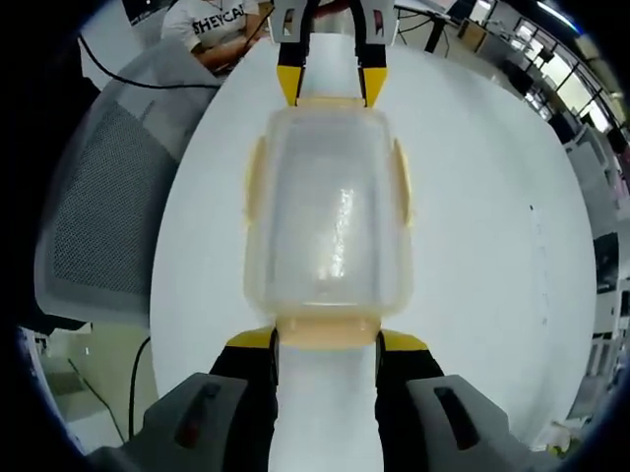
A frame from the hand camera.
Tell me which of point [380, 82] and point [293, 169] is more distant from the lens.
point [293, 169]

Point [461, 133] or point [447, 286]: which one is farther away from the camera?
point [461, 133]

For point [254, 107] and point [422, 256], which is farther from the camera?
point [254, 107]

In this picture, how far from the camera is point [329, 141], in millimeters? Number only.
217

